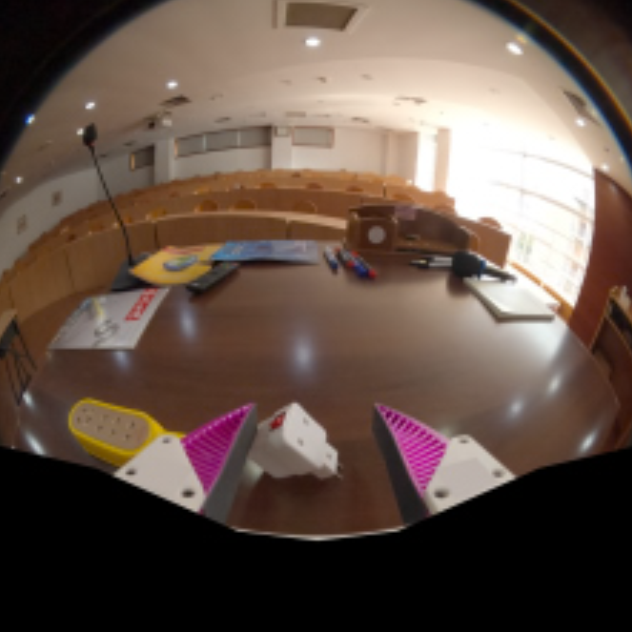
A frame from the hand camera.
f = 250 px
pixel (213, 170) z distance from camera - 579.9 cm.
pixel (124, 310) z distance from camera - 39.8 cm.
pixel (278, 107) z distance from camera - 348.0 cm.
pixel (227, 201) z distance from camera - 312.8 cm.
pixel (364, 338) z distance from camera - 36.4 cm.
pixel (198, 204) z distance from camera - 317.1 cm.
